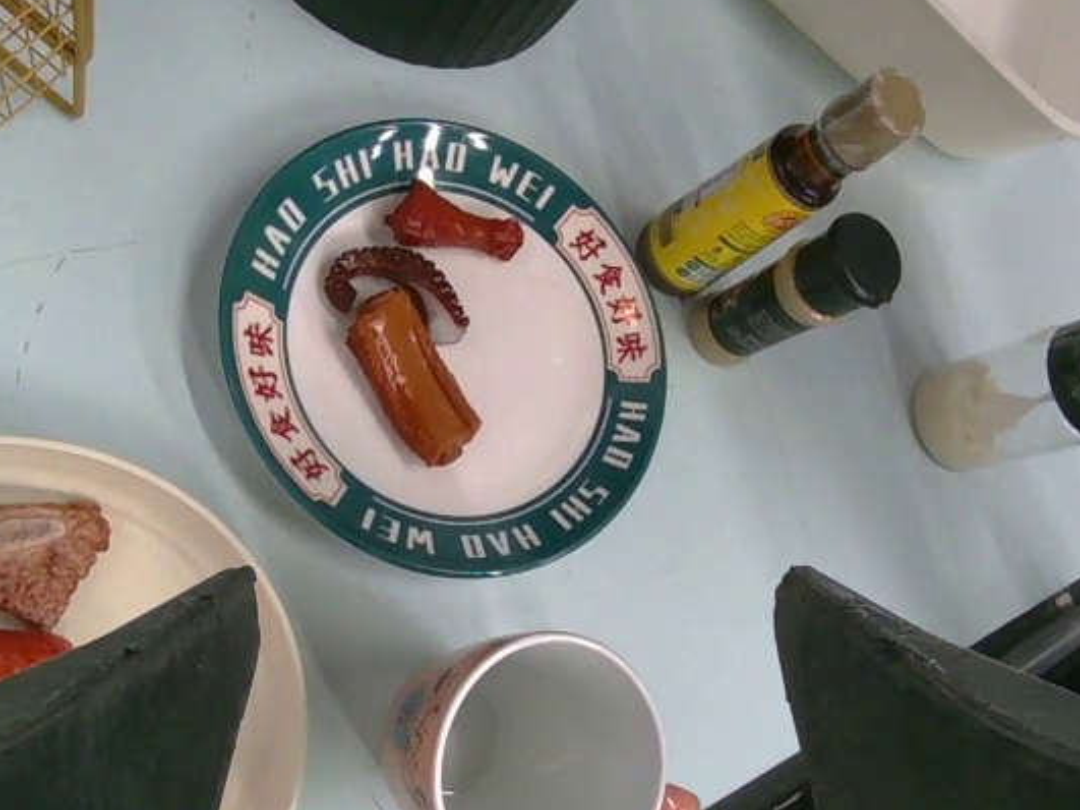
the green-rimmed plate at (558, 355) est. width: 198 millimetres
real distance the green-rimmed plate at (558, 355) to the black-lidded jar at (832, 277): 124 millimetres
